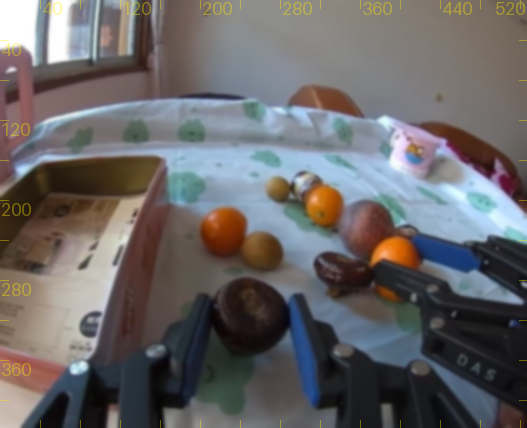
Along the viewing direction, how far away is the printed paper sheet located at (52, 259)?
Approx. 0.151 metres
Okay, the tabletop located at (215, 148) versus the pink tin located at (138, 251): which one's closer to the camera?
The pink tin
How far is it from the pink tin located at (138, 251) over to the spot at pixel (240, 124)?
Approx. 0.344 metres
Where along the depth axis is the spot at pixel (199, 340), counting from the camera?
Approx. 0.086 metres
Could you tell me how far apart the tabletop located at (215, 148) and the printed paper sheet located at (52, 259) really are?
Approx. 0.283 metres
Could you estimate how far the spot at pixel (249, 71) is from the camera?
Approx. 2.244 metres
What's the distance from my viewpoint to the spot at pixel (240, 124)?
Approx. 0.427 metres
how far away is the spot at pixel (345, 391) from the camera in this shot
Approx. 0.060 metres
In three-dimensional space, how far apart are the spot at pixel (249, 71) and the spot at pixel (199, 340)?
Approx. 2.589 metres
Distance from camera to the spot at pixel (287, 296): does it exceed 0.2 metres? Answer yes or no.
No
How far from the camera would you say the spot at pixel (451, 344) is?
Approx. 0.075 metres
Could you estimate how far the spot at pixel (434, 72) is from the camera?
Approx. 2.073 metres
